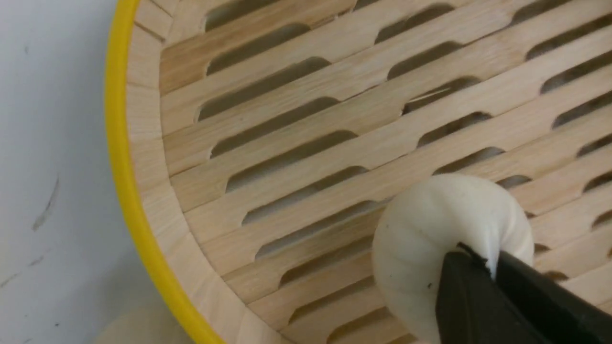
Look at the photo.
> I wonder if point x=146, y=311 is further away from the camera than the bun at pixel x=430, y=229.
yes
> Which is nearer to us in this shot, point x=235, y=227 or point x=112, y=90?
point x=112, y=90
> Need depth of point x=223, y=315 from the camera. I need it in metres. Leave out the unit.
0.141
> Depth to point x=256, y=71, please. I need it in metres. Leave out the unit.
0.157
